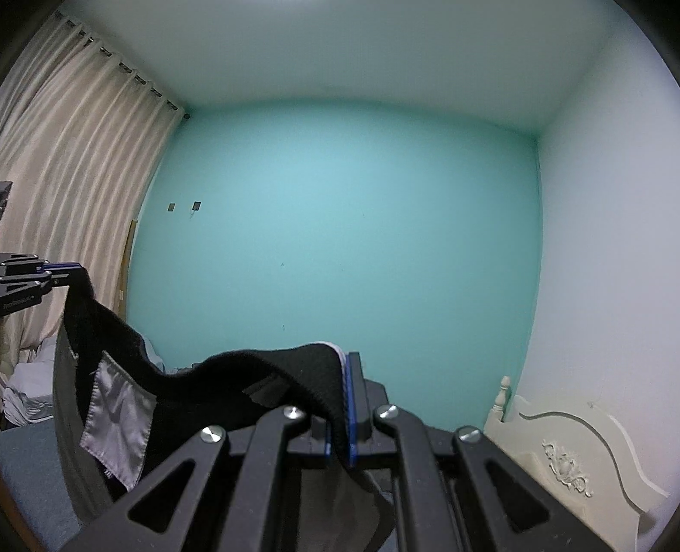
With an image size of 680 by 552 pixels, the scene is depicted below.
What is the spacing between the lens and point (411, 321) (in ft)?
4.365

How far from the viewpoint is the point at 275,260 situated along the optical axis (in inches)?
58.72

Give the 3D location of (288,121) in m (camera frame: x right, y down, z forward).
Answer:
(-0.357, -1.098, 1.626)

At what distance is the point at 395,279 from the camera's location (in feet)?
4.506

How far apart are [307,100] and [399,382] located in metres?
1.960

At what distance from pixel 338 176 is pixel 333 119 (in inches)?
18.97

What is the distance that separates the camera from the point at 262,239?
4.991 ft

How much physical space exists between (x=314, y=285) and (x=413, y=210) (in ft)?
2.260

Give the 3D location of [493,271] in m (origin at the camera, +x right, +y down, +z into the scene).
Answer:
(0.844, -0.036, 1.288)

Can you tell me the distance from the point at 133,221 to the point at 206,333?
3.815ft

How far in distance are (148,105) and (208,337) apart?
6.328ft

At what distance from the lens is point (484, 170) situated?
137.2 cm

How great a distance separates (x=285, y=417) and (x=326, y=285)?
4.451 feet

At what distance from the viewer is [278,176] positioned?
1.566 m

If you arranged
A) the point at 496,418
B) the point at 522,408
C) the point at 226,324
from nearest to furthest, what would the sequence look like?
the point at 522,408, the point at 496,418, the point at 226,324

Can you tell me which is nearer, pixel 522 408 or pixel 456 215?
pixel 522 408

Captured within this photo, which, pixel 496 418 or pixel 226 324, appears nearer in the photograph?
pixel 496 418

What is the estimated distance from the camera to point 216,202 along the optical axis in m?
1.619

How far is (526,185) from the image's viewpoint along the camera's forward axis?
131.6 cm

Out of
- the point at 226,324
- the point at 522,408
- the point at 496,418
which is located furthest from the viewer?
the point at 226,324

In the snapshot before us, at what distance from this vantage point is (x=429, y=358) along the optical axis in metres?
1.289

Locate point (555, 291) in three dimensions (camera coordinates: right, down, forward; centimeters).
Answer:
(108.8, 5.7, 101.5)
